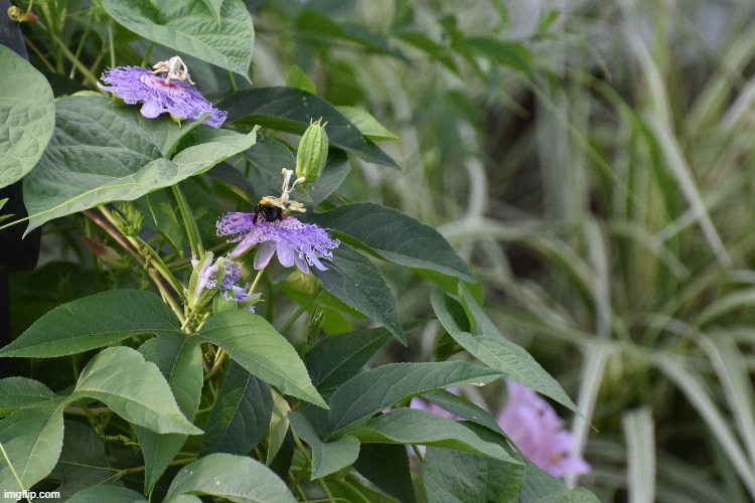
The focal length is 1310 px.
Q: how long the green leaf at (116,156) is in cm?
A: About 11.4 cm, I think.
Q: Quick check: how far is the green stem at (138,257) from the green leaf at (116,156) in cm?
A: Around 8.6 cm, point to point.
